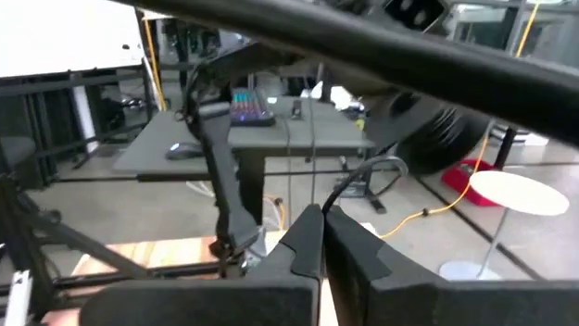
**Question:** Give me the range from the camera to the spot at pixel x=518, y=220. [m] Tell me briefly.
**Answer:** Seen from the camera, the spot at pixel x=518, y=220 lies at a depth of 2.348 m.

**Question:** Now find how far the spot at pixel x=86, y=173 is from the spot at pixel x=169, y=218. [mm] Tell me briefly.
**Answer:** distance from the spot at pixel x=169, y=218 to the spot at pixel x=86, y=173 is roughly 1093 mm

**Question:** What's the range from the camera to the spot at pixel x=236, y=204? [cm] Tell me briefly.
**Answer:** In this image, the depth of the spot at pixel x=236, y=204 is roughly 61.5 cm.

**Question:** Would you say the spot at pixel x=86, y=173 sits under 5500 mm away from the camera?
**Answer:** Yes

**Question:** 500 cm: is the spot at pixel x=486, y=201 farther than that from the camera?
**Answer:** No

